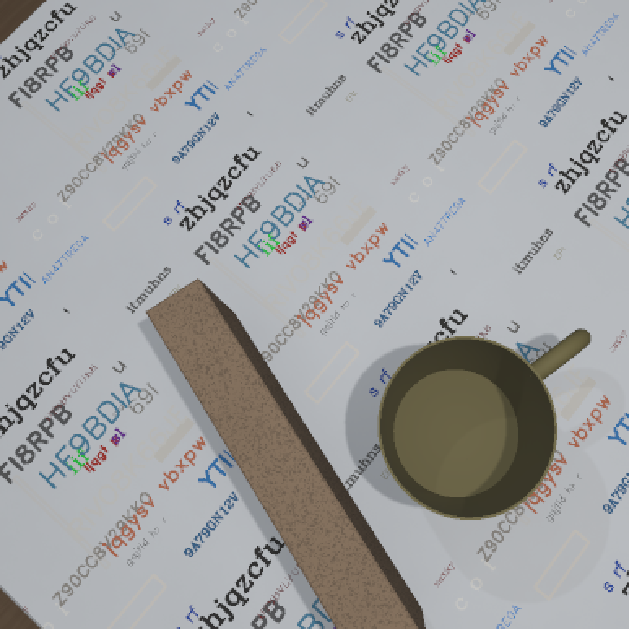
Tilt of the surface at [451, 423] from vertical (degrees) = 90
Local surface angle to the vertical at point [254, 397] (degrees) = 90
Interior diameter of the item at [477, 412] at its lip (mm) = 82
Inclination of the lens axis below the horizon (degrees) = 78
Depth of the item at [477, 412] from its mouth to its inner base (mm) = 74
